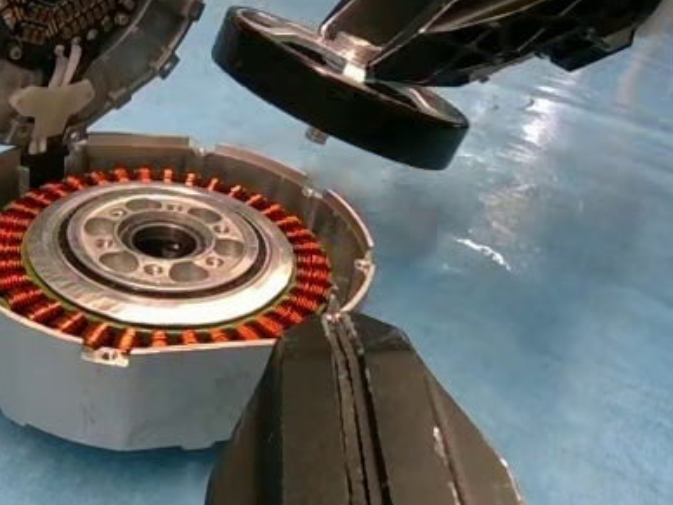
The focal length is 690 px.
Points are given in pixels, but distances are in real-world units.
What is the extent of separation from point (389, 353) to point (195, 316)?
6.1 centimetres

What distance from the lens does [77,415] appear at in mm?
118

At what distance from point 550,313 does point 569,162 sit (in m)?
0.150

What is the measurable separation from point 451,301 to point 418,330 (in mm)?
22

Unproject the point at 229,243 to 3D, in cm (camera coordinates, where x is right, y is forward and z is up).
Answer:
(-2.5, 16.0, 0.2)

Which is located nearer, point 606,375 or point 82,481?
point 82,481

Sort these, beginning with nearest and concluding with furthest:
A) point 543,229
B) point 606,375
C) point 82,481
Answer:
point 82,481 < point 606,375 < point 543,229

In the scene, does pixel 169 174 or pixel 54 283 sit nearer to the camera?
pixel 54 283

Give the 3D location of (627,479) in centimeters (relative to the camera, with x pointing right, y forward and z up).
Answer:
(6.9, 17.0, -5.4)

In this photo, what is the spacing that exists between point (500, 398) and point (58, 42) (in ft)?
0.472

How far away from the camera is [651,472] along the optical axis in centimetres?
17.5

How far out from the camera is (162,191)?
0.567ft

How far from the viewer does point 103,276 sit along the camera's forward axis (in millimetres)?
136

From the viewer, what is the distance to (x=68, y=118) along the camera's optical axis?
0.562ft

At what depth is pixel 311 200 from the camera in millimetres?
181

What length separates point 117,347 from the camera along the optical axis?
122 mm

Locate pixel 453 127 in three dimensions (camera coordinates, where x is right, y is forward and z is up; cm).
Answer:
(3.3, 19.9, 3.5)

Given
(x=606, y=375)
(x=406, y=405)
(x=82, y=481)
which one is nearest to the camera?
(x=406, y=405)

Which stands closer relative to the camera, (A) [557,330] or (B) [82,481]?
(B) [82,481]

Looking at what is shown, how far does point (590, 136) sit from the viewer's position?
15.75 inches

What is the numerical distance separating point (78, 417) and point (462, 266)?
150 millimetres

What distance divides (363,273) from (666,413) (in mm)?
102

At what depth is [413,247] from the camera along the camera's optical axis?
24.1 centimetres
